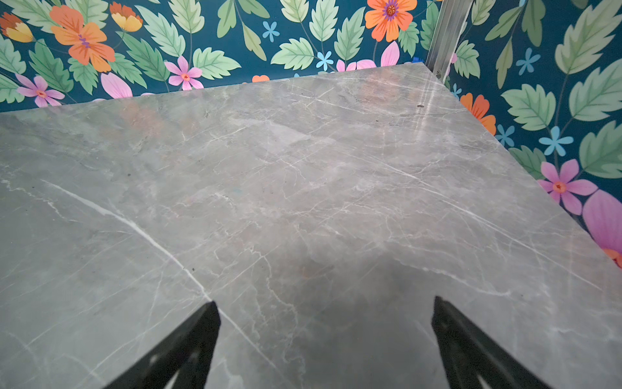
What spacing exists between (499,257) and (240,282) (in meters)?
0.209

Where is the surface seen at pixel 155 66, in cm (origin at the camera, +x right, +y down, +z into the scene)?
(-29.5, -19.7, 37.8)

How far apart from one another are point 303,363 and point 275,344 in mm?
22

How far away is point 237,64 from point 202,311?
1.352 ft

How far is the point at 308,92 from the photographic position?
35.1cm

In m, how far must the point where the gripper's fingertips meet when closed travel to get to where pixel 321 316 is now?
0.073

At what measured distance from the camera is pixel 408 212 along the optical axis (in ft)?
0.679

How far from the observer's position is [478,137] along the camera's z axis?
267mm

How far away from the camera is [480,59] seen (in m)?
0.352

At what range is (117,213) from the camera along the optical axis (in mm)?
221

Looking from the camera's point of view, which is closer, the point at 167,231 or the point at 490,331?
the point at 490,331

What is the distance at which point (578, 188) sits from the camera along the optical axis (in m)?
0.243

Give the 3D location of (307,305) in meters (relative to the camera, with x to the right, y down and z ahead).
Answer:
(-0.014, 0.082, 0.162)

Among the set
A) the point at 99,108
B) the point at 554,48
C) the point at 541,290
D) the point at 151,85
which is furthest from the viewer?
the point at 151,85

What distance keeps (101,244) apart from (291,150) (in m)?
0.201

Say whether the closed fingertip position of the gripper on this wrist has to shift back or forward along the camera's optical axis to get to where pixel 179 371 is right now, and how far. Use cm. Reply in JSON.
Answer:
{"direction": "back", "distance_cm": 2.2}

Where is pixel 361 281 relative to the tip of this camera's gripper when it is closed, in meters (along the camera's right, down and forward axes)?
(0.029, 0.018, 0.077)

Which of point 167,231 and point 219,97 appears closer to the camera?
point 167,231

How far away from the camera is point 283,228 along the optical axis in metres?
0.203

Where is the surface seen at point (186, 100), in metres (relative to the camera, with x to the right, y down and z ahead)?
(-0.228, -0.133, 0.355)

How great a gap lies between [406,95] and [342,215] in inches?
8.89

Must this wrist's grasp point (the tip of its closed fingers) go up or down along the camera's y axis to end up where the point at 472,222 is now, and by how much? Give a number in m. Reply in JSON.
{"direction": "up", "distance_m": 0.021}

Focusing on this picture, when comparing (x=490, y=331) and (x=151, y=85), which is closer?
(x=490, y=331)

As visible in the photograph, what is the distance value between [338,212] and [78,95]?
0.523 meters

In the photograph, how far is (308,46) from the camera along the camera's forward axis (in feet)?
1.280

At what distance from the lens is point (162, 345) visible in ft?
0.239

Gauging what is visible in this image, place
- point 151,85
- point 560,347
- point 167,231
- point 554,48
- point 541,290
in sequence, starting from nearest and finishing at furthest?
point 560,347 < point 541,290 < point 167,231 < point 554,48 < point 151,85
